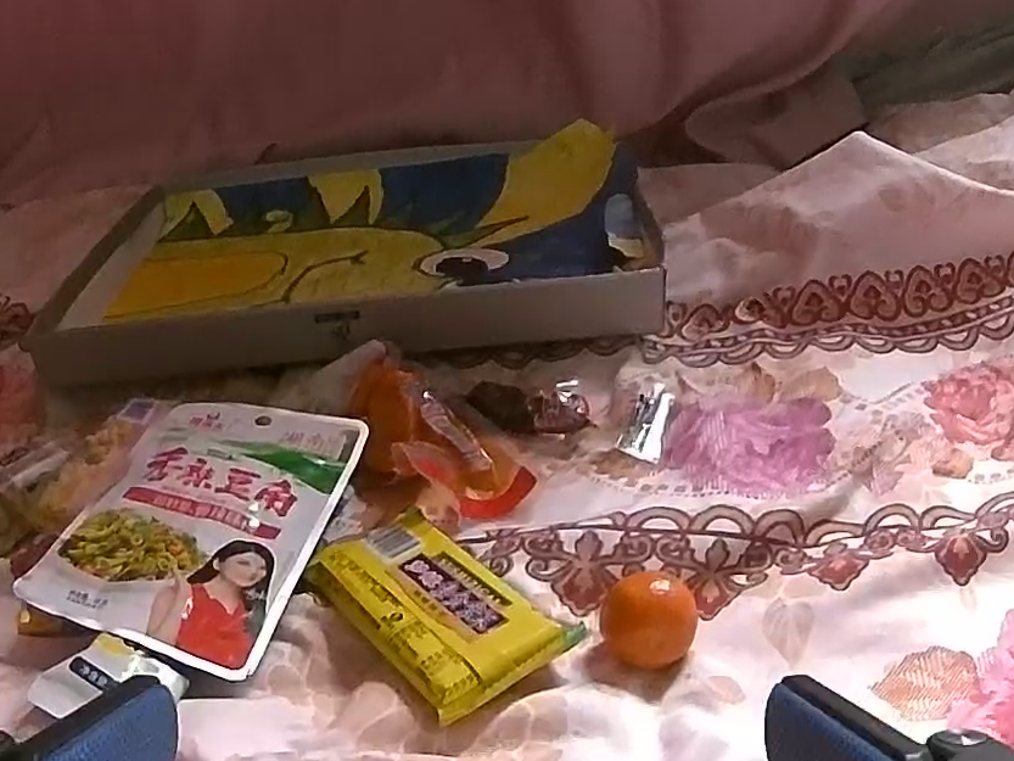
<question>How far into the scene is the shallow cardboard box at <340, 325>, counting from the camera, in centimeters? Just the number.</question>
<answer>45.7</answer>
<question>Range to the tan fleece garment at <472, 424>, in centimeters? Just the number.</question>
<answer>not found</answer>
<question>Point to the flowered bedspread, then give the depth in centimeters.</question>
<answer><1009, 380>, 40.9 cm</answer>
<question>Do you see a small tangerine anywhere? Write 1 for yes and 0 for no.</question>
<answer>1</answer>
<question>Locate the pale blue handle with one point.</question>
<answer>no pale blue handle in this image</answer>
